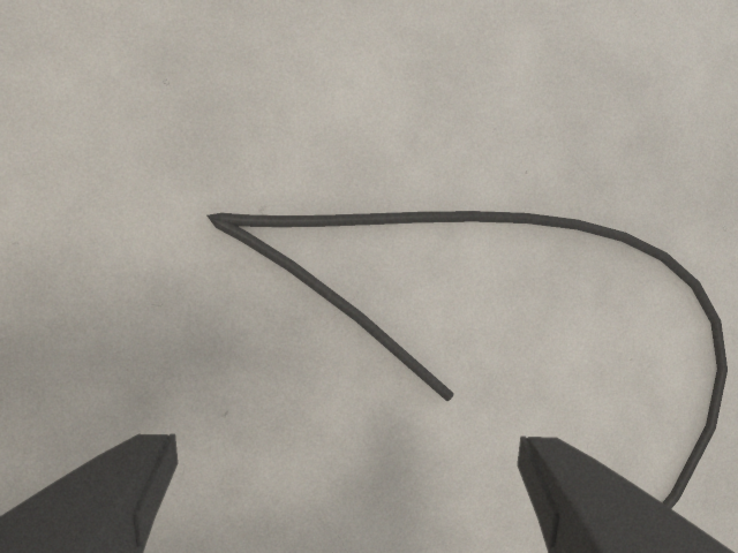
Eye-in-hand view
Q: in the end effector's frame, how should the end effector translate to align with the point at (204, 177), in centimetres? Answer in a sentence.
Answer: Jog 4.9 centimeters left and 2.9 centimeters up.
Please say if the point at (165, 123) is on the left or right of the tool. Tell me briefly.
Answer: Left for the point at (165, 123).
Is the point at (1, 413) found on the right side of the jaws from the camera's view? Yes or no?
Answer: no
